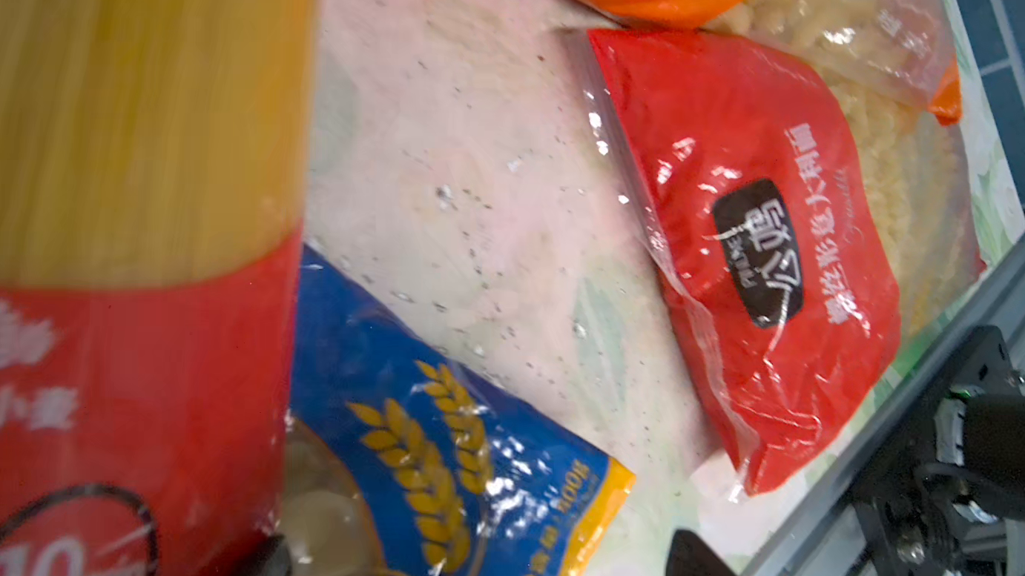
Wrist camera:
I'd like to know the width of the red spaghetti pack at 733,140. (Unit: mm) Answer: Probably around 93 mm.
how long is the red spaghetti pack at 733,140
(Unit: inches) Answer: It measures roughly 6.2 in.
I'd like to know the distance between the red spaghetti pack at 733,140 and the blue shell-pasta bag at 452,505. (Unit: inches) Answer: They're about 6.2 in apart.
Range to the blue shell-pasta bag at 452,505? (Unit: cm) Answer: I'd say 11.3 cm.
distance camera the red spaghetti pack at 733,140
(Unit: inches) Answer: Approximately 7.4 in.
